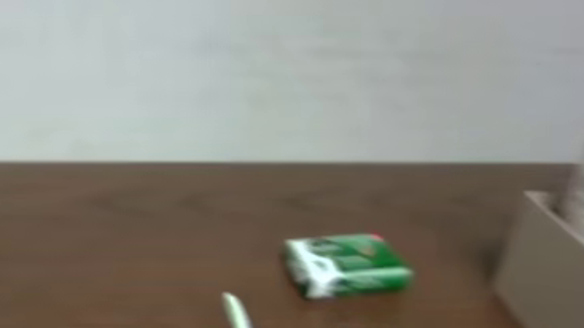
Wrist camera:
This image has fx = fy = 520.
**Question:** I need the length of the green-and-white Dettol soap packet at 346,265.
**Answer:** 0.092m

